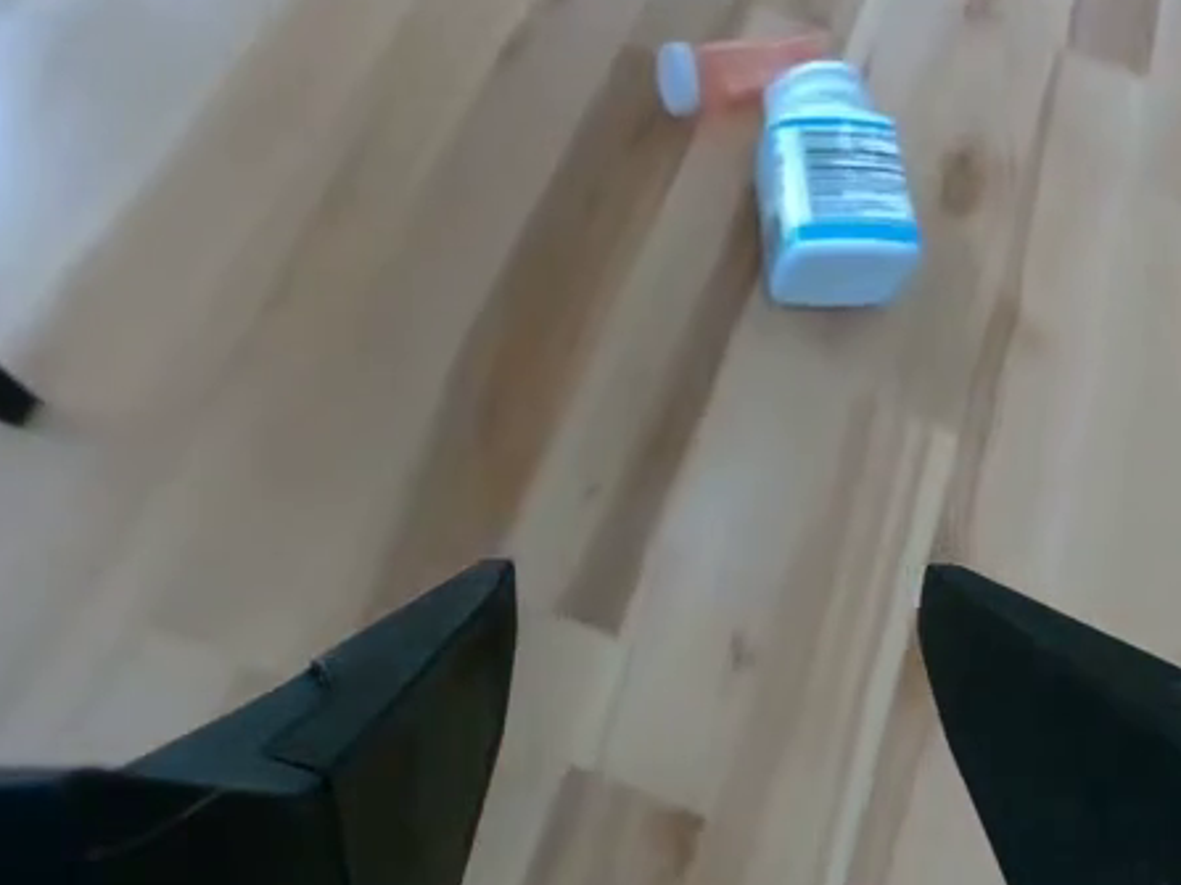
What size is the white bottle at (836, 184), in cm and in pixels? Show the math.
Physical span ≈ 9.1 cm
Endpoints: (827, 61), (846, 306)
Apparent span = √((846 − 827)² + (306 − 61)²) = 246 px
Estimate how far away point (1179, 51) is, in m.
0.392
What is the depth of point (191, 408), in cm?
27.5
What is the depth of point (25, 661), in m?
0.241
